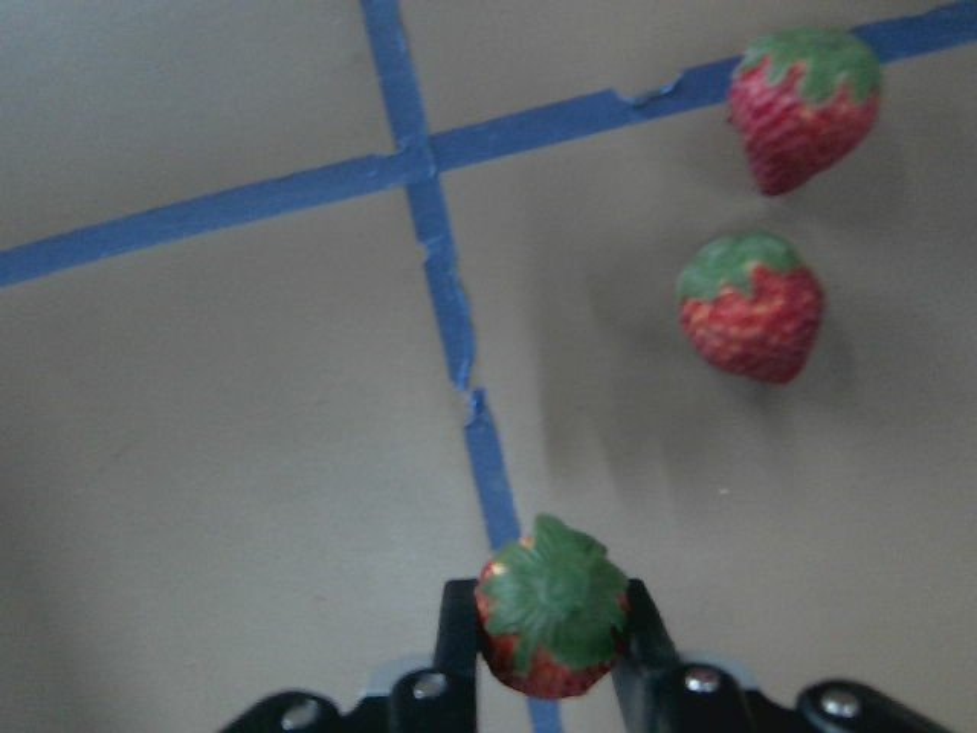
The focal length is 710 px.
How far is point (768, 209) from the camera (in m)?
0.179
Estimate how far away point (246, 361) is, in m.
0.205
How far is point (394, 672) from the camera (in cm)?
20.8
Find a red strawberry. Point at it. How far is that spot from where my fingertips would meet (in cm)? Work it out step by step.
Where the fingertips would meet: at (544, 624), depth ≈ 16.0 cm
Red strawberry: at (805, 87), depth ≈ 14.6 cm
Forward = object depth - fingertip depth = 14.6 - 16.0 = -1.4 cm
Right of the fingertips ≈ 5.3 cm
Down from the fingertips ≈ -11.6 cm
Total distance = √(forward² + right² + down²) = √((-1.4)² + 5.3² + (-11.6)²) = 12.8 cm
